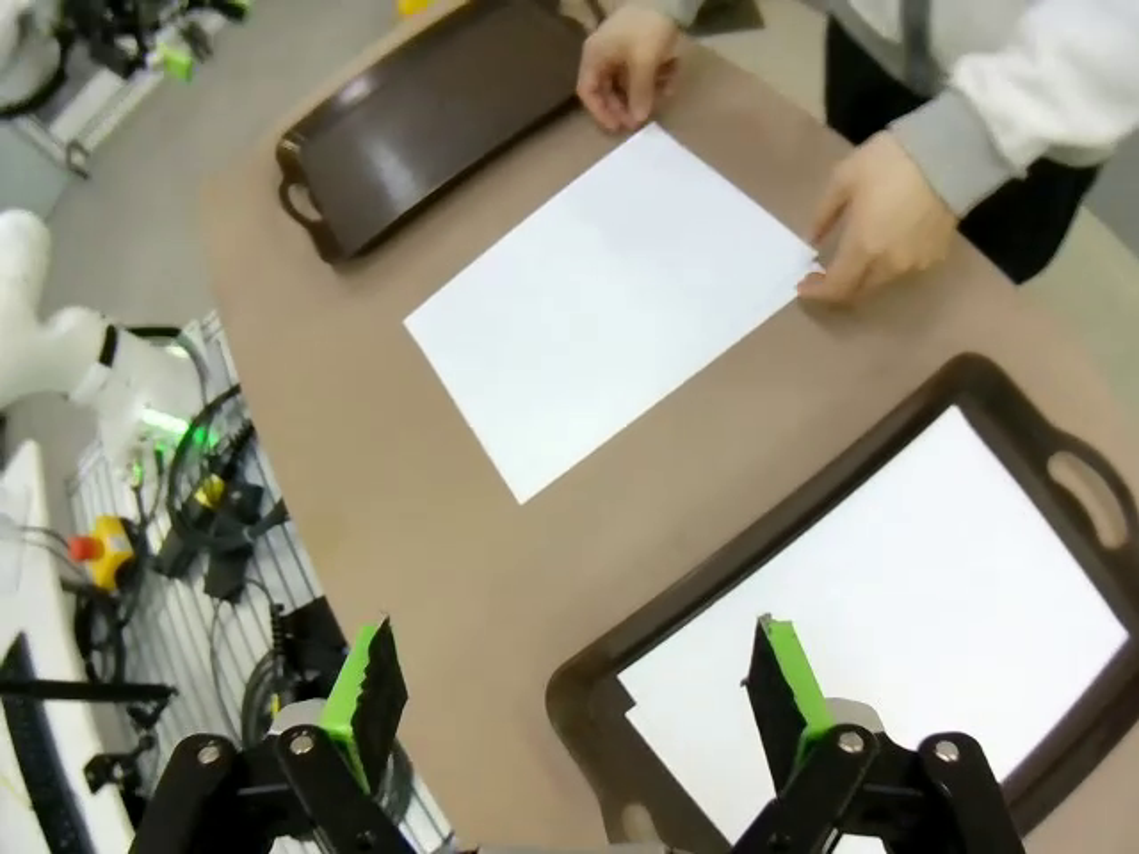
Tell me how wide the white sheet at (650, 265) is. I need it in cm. 29.9
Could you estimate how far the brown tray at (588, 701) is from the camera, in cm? 41.0
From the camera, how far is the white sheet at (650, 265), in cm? 50.6
